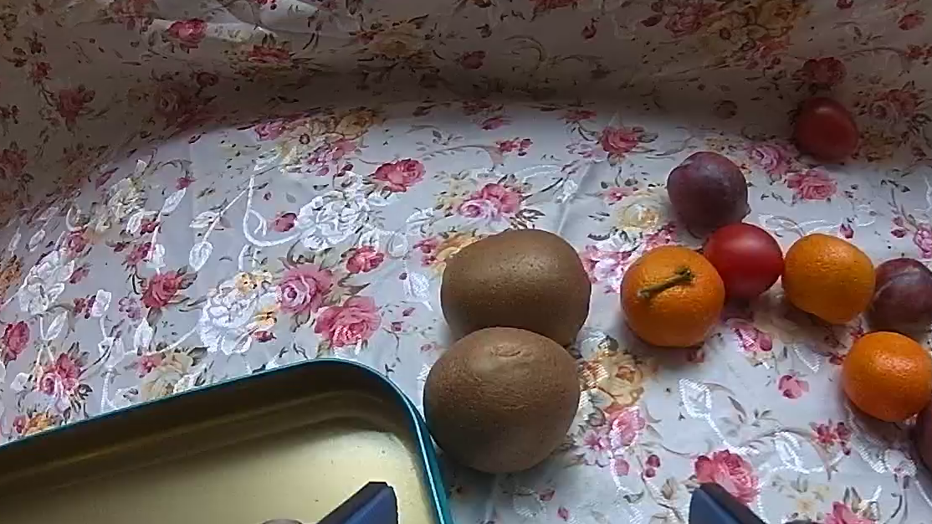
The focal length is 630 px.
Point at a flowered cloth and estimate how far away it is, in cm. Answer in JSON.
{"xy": [206, 76], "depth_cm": 32.9}
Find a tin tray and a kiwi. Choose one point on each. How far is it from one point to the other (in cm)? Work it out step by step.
Tin tray: at (89, 473), depth ~ 22.2 cm
Kiwi: at (503, 393), depth ~ 20.3 cm
Difference across the image ~ 19.7 cm
Depth difference = 22.2 - 20.3 = 1.9 cm
Straight-line distance = sqrt(difference across the image**2 + depth difference**2) = sqrt(19.7**2 + 1.9**2) = 19.8 cm
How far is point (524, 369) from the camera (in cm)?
20.5
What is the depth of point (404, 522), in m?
0.225
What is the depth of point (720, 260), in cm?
26.4
